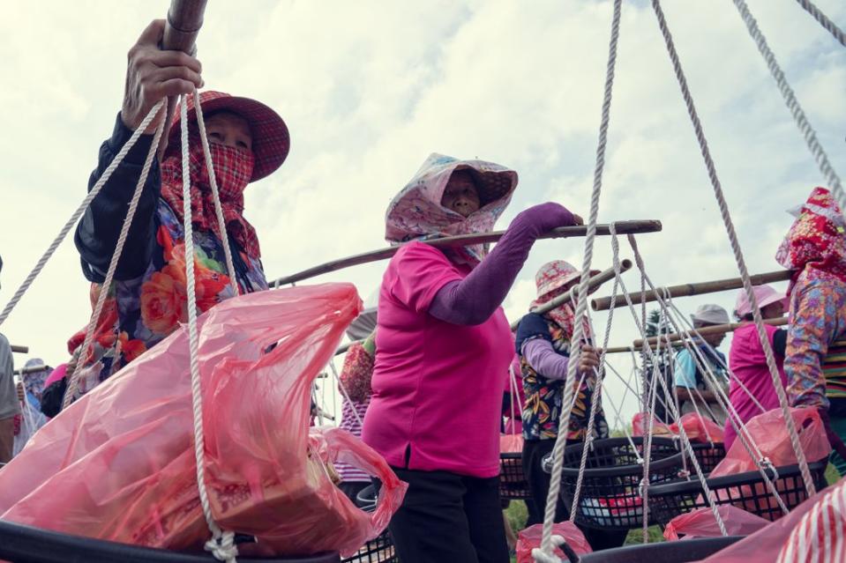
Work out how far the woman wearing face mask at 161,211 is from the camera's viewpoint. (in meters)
Looks like 2.094 meters.
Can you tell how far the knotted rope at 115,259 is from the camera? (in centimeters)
Somewhere near 181.9 centimeters.
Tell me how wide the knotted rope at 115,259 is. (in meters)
I'd estimate 0.011 meters.
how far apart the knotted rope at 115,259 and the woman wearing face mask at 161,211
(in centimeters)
Just about 29.7 centimeters.
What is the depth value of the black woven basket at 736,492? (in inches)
105.2 inches or so.
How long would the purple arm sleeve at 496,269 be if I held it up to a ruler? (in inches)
About 15.5 inches, I think.
